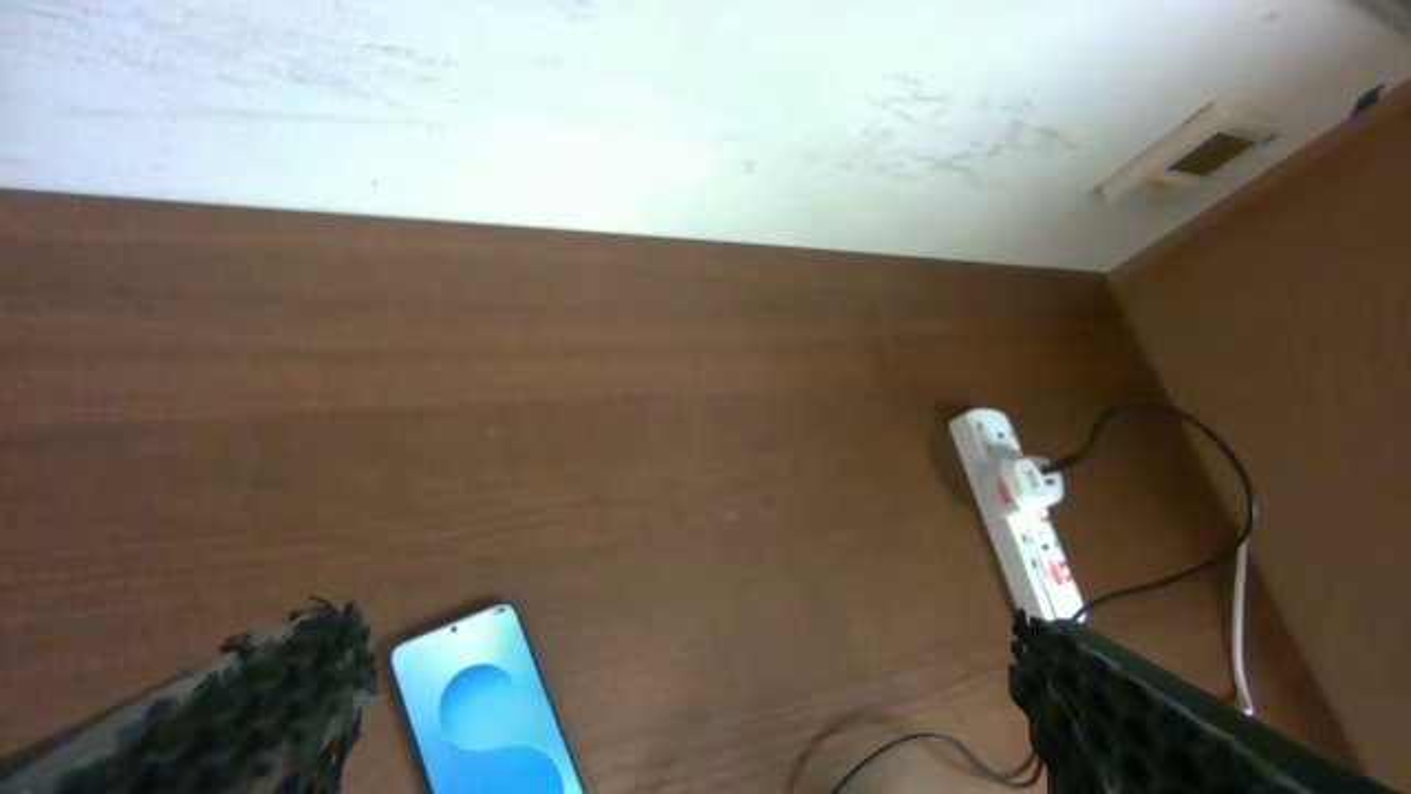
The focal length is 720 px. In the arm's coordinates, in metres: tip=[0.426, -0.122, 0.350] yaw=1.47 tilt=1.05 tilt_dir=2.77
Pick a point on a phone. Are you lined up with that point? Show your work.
Phone: pixel (492, 746)
Where the gripper would land if lowered straight down: (412, 769)
Gap right in the image ≈ 0.040 m
Gap up in the image ≈ 0.012 m
Image right, in the arm's axes = (cos(yaw), sin(yaw)) = (cos(1.47), sin(1.47)) = (0.101, 0.995)
Image up, in the arm's axes = (-sin(yaw), cos(yaw)) = (-0.995, 0.101)
Move = gap right · image right + gap up · image up = 0.040 · (0.101, 0.995) + 0.012 · (-0.995, 0.101) = (-0.008, 0.041) m
New position = tip + move = (0.426, -0.122) + (-0.008, 0.041) = (0.418, -0.081) m
Distance to move = √((-0.008)² + 0.041²) = 0.042 m
Lined up (within 0.02 m)? 0.042 ≥ 0.02, so no
